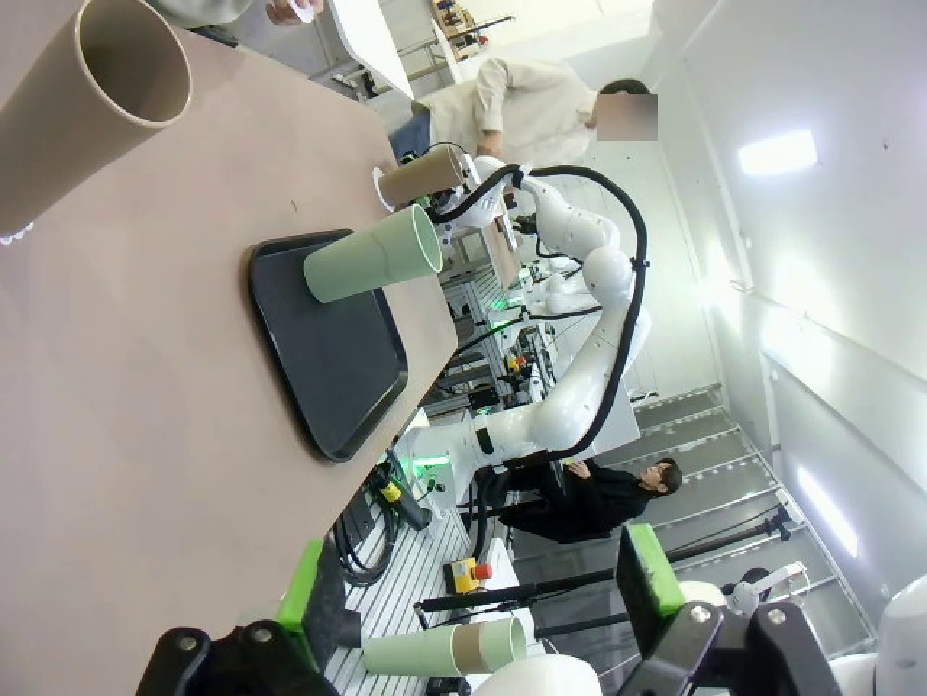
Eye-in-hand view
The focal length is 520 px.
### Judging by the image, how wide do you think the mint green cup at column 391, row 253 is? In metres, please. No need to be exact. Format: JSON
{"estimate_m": 0.07}

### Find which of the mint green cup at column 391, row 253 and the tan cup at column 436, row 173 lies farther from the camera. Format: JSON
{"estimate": "tan cup"}

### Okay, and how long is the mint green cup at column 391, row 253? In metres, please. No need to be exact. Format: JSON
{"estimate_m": 0.17}

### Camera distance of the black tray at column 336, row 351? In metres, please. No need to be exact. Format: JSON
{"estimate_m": 0.66}

